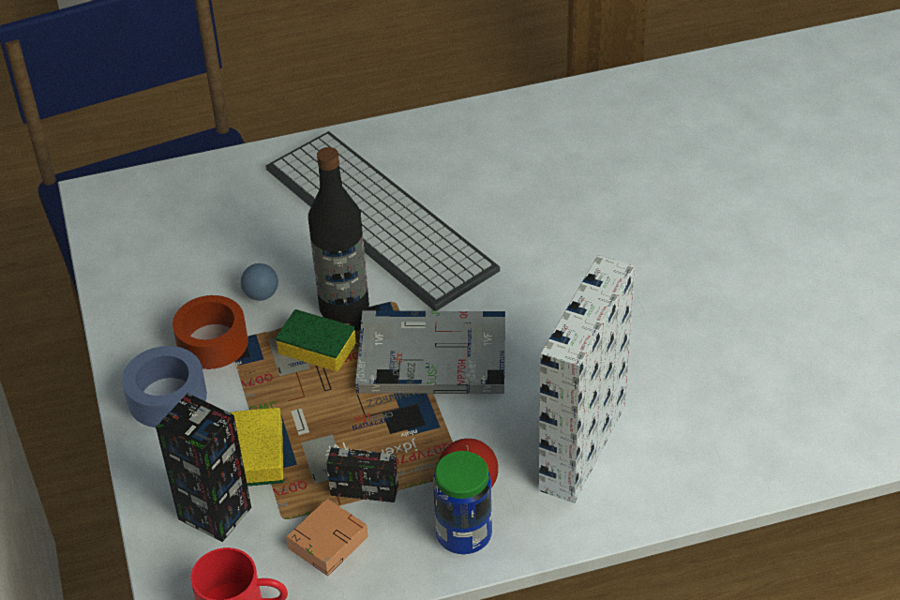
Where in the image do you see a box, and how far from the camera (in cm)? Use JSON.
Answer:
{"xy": [362, 474], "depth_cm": 221.9}

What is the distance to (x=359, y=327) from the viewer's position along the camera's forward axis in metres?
2.48

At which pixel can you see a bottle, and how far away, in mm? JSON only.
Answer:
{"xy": [337, 245], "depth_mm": 2373}

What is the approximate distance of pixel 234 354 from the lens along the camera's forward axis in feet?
7.99

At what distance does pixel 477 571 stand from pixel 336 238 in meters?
0.52

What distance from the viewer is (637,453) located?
2.30 m

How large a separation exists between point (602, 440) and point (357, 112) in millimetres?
2184

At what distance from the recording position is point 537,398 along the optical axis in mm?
2376

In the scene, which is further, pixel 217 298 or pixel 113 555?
pixel 113 555

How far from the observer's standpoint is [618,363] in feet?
7.35

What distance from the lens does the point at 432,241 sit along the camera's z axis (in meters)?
2.58

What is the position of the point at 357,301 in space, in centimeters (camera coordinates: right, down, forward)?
(-13.7, 0.2, 246.7)

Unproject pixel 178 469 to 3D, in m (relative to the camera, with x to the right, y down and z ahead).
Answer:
(-0.350, 0.218, 2.147)

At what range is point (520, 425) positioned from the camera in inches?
92.25

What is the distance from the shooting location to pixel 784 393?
2369 mm

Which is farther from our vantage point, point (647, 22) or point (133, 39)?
point (647, 22)

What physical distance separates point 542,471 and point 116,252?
0.81 metres

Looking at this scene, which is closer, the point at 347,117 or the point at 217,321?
the point at 217,321

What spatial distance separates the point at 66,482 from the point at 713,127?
1585 mm
